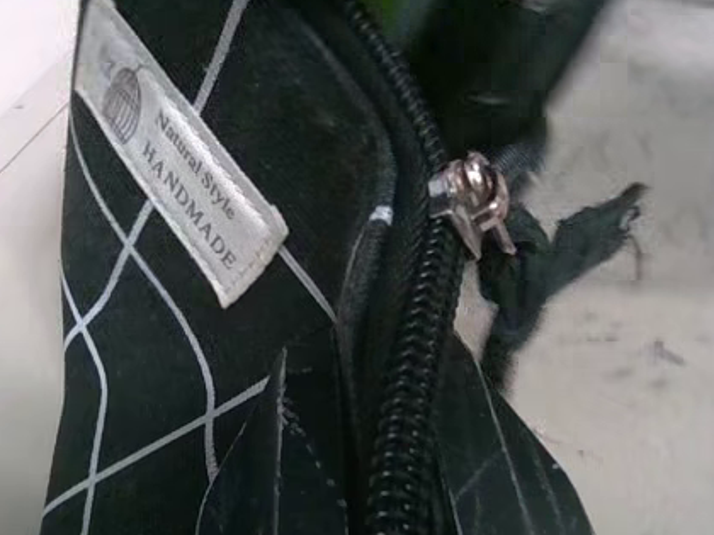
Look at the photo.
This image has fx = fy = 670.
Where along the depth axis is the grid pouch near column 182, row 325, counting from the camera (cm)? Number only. 12.3
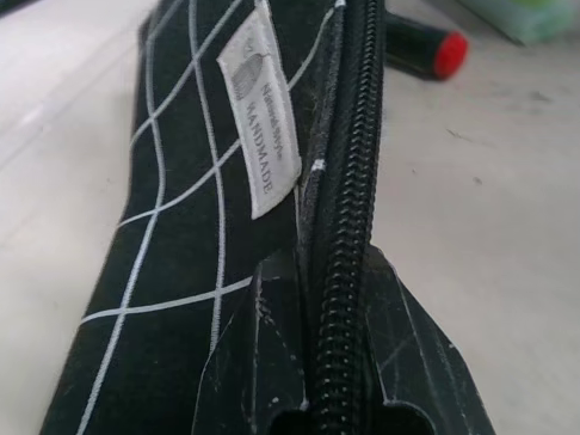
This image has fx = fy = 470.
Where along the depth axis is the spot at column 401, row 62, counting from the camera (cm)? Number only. 20.7
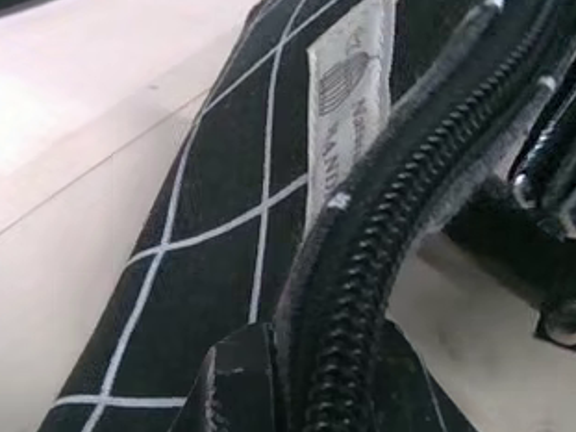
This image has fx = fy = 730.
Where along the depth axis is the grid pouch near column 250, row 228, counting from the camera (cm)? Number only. 13.3
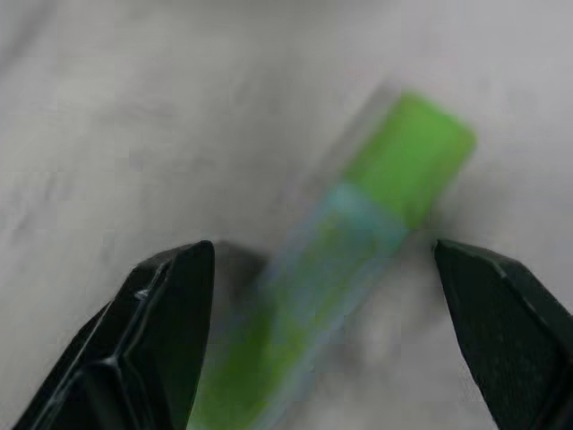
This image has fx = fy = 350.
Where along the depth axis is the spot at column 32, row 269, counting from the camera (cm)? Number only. 10.8
